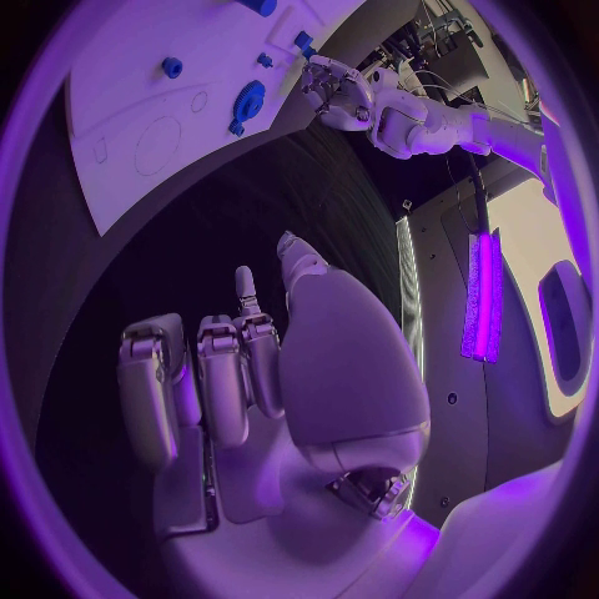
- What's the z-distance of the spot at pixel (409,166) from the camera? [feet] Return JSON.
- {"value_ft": 6.8}
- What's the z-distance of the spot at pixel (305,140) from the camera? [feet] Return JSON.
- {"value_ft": 3.8}
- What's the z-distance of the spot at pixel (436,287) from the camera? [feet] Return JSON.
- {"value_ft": 4.8}
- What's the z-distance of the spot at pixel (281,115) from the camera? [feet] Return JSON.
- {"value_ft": 1.1}
